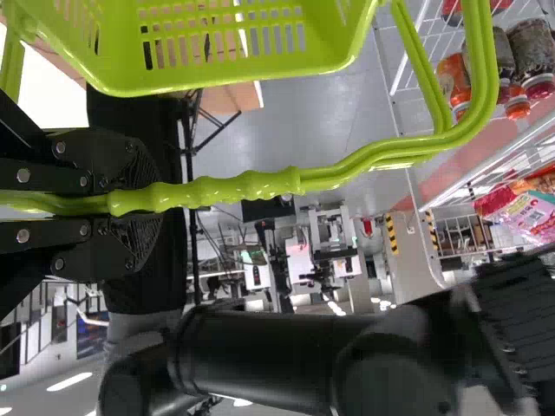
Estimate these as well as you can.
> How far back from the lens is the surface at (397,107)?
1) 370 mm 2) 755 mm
2
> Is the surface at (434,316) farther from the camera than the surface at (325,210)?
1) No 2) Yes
1
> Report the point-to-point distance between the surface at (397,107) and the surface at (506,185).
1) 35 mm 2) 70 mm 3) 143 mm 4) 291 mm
4
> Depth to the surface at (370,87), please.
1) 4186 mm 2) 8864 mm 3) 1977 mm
3
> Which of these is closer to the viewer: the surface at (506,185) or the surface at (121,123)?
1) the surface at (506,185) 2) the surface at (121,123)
1
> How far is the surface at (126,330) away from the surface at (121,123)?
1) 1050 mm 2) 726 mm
2
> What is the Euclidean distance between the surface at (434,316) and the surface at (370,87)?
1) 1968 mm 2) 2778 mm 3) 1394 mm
1
